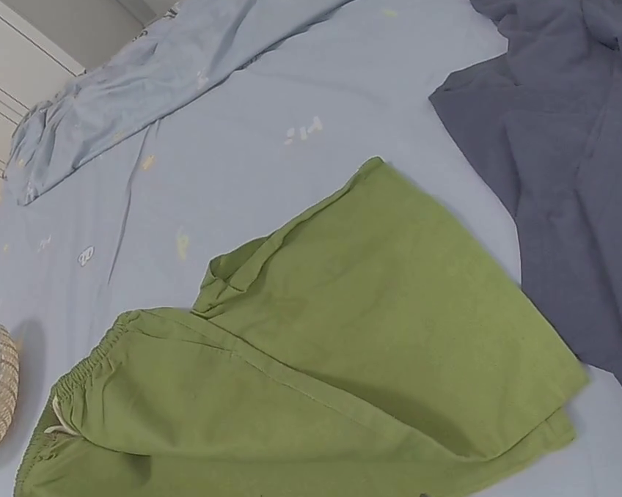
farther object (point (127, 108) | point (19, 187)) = Point (19, 187).
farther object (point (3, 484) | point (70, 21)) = Point (70, 21).
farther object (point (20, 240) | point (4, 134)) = Point (4, 134).
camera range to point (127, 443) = 30cm.
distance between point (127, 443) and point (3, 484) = 37cm.
